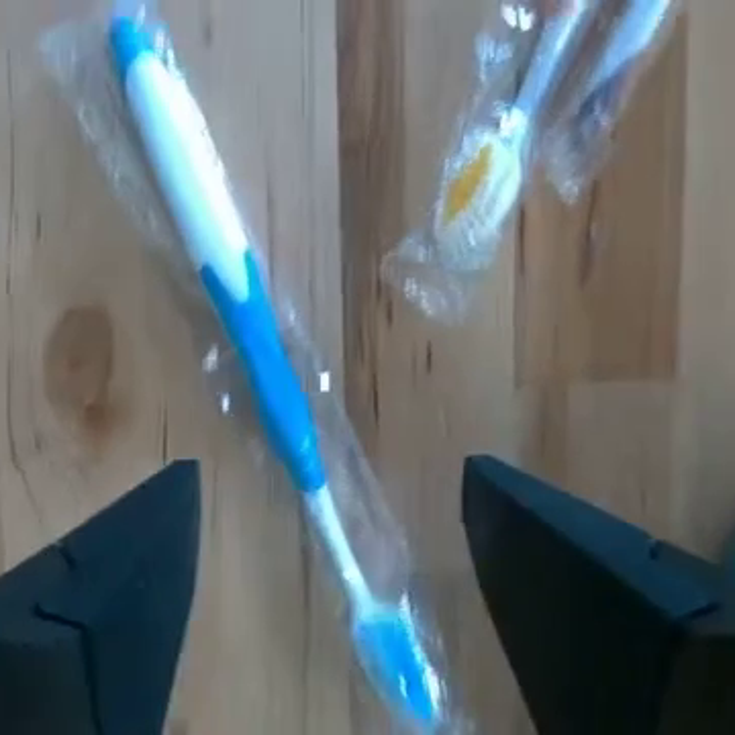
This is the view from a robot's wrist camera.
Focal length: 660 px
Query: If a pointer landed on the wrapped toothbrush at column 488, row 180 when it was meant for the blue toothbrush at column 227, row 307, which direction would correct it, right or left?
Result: left
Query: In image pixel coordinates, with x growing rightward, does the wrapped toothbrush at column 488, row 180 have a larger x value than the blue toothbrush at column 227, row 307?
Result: yes
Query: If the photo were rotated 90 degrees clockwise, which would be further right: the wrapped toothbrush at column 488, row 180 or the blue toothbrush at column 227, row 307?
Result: the wrapped toothbrush
